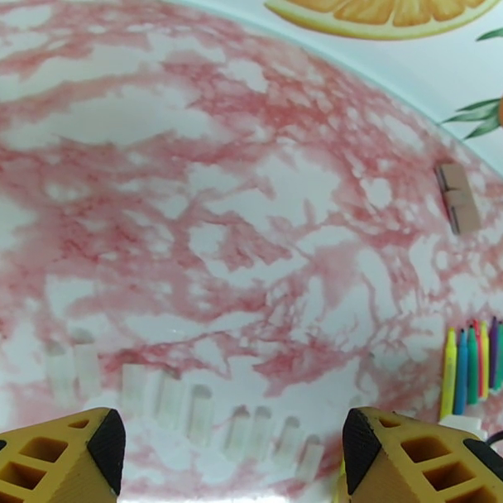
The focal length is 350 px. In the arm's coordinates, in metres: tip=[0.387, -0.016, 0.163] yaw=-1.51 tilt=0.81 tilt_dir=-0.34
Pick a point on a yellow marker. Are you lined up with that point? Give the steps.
Yellow marker: pixel (452, 344)
Where the gripper would land if lowered vertically: (150, 377)
Error right in the picture ≈ 0.355 m
Error up in the picture ≈ 0.008 m
Picture right, in the arm's axes = (cos(yaw), sin(yaw)) = (cos(-1.51), sin(-1.51)) = (0.061, -0.998)
Picture up, in the arm's axes = (-sin(yaw), cos(yaw)) = (0.998, 0.061)
Move = error right · picture right + error up · picture up = 0.355 · (0.061, -0.998) + 0.008 · (0.998, 0.061) = (0.030, -0.354) m
Target = tip + move = (0.387, -0.016) + (0.030, -0.354) = (0.417, -0.370) m
Length of the move = √(0.030² + (-0.354)²) = 0.355 m
Lined up (within 0.02 m)? 0.355 ≥ 0.02, so no
